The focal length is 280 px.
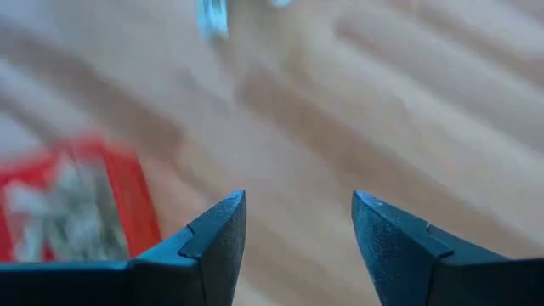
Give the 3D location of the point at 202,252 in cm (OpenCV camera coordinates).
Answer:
(-1.6, 2.2, 6.1)

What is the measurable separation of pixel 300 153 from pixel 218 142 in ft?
0.240

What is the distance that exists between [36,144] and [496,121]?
1.363 ft

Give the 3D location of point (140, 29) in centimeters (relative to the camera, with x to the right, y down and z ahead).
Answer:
(-12.5, -11.6, 25.4)

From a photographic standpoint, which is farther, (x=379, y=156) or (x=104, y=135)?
(x=104, y=135)

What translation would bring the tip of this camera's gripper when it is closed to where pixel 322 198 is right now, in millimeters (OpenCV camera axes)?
(30, 19, 129)

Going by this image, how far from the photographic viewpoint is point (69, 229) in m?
0.214

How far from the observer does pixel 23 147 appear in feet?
0.882

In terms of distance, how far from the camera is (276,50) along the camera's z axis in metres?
0.240

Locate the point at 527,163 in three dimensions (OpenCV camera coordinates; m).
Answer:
(0.201, 0.007, 0.219)

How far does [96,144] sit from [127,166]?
0.029 meters

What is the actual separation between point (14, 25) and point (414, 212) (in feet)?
1.346

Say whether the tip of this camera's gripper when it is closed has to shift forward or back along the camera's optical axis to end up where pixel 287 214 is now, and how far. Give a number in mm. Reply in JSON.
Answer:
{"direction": "forward", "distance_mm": 133}

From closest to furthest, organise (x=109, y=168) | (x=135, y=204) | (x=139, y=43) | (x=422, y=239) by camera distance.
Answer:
(x=422, y=239), (x=109, y=168), (x=135, y=204), (x=139, y=43)

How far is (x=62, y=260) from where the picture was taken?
22.4 centimetres

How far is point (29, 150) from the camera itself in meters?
0.268

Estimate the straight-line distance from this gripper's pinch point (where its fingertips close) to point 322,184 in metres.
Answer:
0.132

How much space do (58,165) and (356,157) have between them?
23.5 centimetres

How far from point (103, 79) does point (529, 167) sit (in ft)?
1.234

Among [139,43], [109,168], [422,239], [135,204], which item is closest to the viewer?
[422,239]

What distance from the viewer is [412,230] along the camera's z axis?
0.072 meters

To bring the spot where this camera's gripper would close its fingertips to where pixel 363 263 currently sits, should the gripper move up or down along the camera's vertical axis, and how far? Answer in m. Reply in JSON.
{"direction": "down", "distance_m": 0.075}

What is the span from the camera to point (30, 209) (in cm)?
21.3

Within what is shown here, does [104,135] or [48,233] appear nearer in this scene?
[48,233]

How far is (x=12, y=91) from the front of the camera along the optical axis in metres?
0.269

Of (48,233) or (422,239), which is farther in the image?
(48,233)

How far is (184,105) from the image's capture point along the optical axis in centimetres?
25.0
